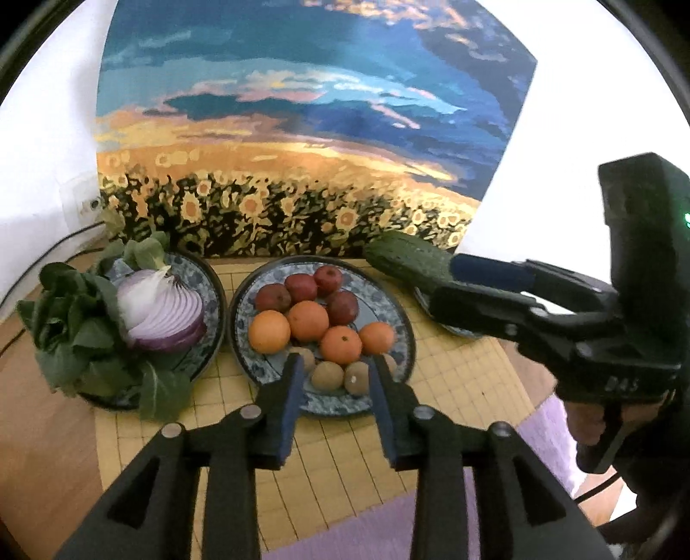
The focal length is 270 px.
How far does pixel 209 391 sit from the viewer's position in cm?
18.1

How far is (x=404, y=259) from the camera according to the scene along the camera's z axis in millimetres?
283

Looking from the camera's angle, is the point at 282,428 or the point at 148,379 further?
the point at 148,379

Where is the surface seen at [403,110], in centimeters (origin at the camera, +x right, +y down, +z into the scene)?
(7.3, -18.9, 21.8)

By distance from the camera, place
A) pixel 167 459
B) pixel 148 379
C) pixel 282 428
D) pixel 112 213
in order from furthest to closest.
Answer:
pixel 112 213 → pixel 148 379 → pixel 282 428 → pixel 167 459

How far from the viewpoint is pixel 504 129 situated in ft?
0.834

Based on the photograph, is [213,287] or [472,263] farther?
[213,287]

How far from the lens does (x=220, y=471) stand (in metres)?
0.049

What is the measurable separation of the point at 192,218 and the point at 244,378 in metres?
0.166

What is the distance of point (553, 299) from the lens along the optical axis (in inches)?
4.96

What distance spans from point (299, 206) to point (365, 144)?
0.312 ft

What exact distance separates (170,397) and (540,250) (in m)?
0.545

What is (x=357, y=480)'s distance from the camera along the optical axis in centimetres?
16.6

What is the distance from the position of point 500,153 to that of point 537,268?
0.875 feet

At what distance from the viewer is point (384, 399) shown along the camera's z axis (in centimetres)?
8.7

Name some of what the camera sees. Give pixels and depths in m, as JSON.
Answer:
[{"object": "yellow mat", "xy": [453, 384], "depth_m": 0.252}]

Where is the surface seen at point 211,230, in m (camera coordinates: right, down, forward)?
(-0.128, -0.067, 0.250)

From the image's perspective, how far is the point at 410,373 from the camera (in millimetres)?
223
